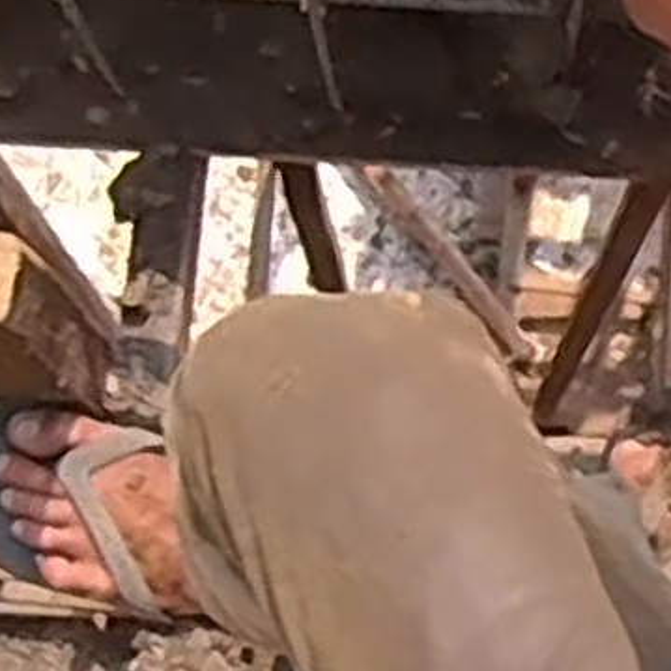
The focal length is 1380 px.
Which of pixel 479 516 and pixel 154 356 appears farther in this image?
pixel 154 356

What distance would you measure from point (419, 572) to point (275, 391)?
0.090 meters

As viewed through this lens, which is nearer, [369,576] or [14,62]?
[369,576]

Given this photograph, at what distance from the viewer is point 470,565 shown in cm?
42.7

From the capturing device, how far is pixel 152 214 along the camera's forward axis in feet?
3.070

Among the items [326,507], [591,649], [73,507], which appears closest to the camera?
[591,649]

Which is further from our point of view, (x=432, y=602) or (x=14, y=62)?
(x=14, y=62)

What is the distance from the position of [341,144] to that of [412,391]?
50.7 cm

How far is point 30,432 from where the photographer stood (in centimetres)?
85.9

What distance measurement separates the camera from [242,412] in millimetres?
482

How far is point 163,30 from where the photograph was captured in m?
0.889

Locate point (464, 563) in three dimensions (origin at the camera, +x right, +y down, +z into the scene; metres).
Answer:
(0.040, 0.071, 0.428)

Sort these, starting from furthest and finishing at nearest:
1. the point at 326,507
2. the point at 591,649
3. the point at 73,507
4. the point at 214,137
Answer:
the point at 214,137 → the point at 73,507 → the point at 326,507 → the point at 591,649

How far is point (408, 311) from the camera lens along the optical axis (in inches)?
19.24

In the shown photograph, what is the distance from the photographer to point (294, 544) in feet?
1.484

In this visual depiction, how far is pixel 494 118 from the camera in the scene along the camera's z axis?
93.8 cm

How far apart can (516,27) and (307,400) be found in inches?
16.11

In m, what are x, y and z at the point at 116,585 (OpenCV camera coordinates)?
(-0.136, 0.156, 0.858)

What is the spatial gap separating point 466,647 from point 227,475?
111 millimetres

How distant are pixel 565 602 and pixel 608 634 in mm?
17

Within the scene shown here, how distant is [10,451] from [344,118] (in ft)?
1.018

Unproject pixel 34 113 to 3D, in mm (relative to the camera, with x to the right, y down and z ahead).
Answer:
(-200, -147, 942)

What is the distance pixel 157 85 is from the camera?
926mm
